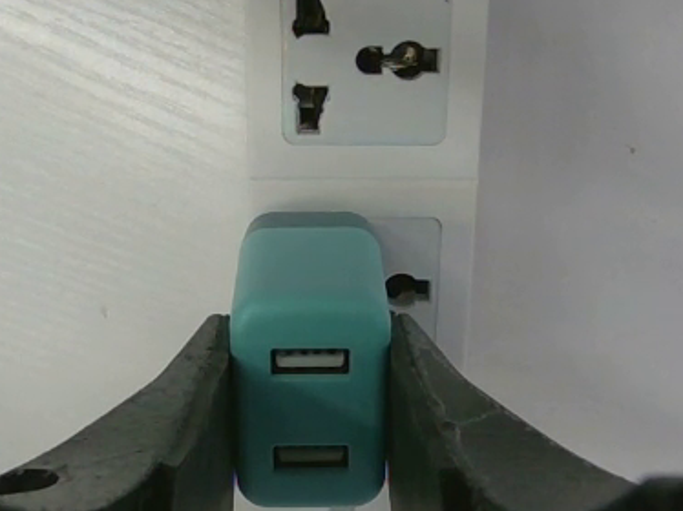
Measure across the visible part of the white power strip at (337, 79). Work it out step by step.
Physical span ~ 4.7 cm
Endpoints: (247, 79), (483, 79)
Span in the image = 483 - 247 = 236 px
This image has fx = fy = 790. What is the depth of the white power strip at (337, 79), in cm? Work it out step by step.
Distance from the camera = focal length * physical span / span in the image = 790 * 4.7 / 236 = 15.7 cm
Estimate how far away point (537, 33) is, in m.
0.187
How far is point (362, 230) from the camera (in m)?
0.151
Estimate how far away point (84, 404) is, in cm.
22.2
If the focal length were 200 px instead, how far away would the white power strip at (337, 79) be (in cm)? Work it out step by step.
Distance from the camera = focal length * physical span / span in the image = 200 * 4.7 / 236 = 4.0 cm
